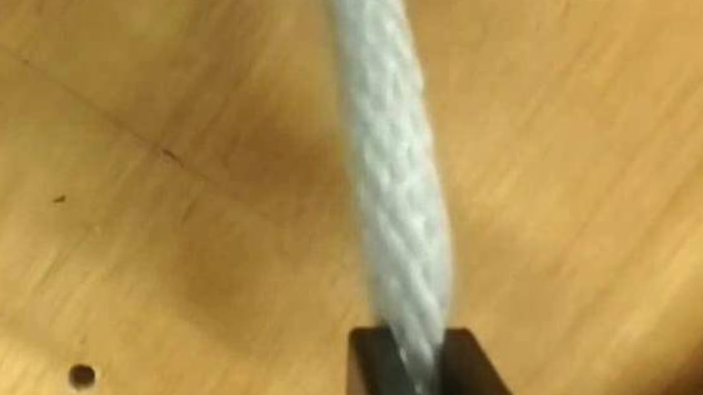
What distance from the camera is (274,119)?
0.299m

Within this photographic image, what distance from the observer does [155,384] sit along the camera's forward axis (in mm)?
303

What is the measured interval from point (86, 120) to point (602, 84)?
0.546ft

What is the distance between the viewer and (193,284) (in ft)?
0.989

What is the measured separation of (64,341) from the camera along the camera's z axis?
29.7 cm

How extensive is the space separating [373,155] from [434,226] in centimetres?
1.6

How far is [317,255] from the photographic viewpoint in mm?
306

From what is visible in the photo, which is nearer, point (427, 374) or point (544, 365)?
point (427, 374)

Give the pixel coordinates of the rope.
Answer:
[382, 91]

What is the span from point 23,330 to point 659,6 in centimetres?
23.2

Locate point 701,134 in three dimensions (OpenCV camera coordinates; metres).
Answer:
(0.113, -0.020, 0.319)

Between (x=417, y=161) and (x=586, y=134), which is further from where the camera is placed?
(x=586, y=134)

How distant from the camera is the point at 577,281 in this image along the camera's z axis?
31.9cm

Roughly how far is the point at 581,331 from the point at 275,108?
5.08 inches

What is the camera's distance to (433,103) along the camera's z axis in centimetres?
30.5

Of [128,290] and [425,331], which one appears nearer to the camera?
[425,331]

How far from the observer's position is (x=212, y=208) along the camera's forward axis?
0.300 metres

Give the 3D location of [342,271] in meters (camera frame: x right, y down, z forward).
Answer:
(-0.003, 0.025, 0.308)
